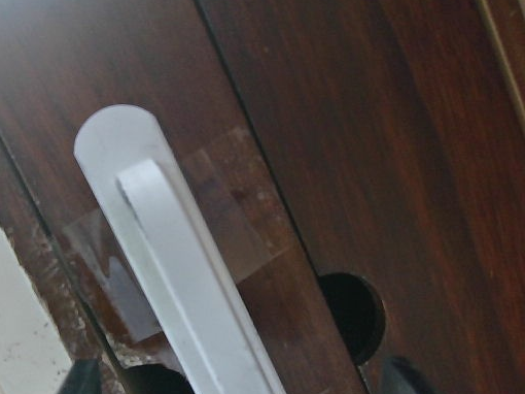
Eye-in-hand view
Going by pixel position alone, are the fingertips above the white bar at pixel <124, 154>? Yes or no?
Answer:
No.
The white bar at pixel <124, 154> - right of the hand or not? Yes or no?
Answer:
No.
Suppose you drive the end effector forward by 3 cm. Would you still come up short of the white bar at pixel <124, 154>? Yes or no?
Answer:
No.
